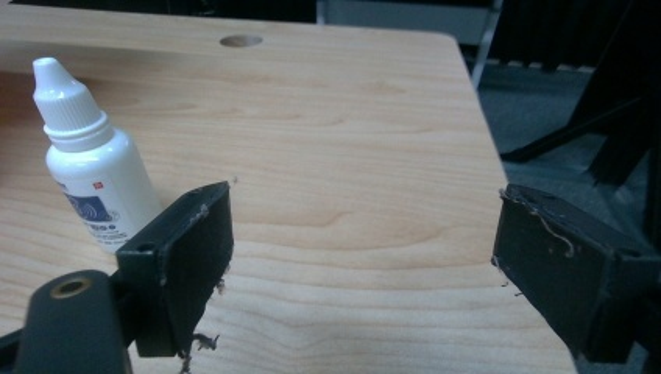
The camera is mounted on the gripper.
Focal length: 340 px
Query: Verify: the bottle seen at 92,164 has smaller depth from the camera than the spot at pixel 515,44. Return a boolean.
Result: True
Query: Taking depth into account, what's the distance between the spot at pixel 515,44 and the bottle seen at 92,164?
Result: 177.3 centimeters.
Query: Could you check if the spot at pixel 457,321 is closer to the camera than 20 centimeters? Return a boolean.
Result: True
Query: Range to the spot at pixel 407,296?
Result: 14.2 centimeters.
